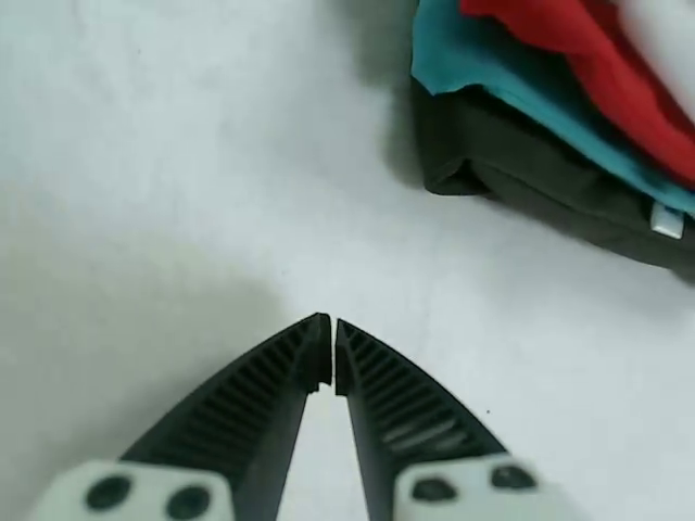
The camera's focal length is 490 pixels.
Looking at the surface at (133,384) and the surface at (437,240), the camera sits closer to the surface at (133,384).
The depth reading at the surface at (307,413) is 5.6 inches.
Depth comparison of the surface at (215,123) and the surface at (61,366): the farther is the surface at (215,123).
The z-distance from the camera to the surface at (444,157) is 5.8 inches.
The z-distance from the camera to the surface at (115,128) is 5.4 inches.
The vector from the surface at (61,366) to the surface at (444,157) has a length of 4.7 inches.
